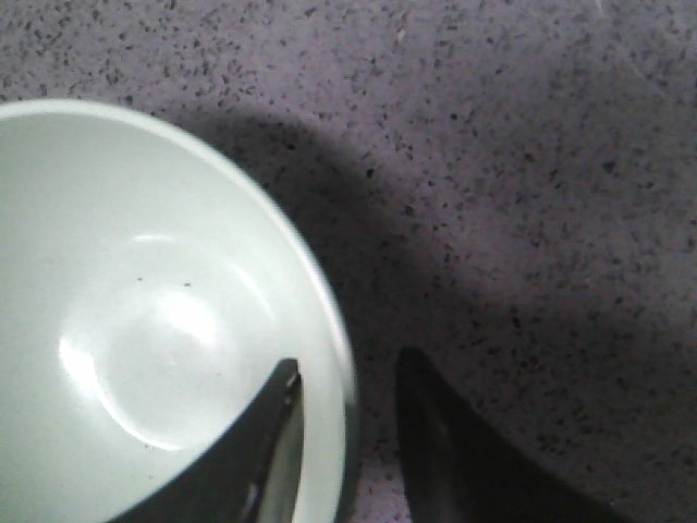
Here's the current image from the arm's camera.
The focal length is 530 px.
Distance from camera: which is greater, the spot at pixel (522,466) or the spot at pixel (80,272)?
the spot at pixel (80,272)
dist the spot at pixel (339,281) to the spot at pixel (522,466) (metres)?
0.096 meters
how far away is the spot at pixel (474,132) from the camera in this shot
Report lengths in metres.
0.157 meters
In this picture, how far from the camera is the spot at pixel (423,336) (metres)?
0.158 meters
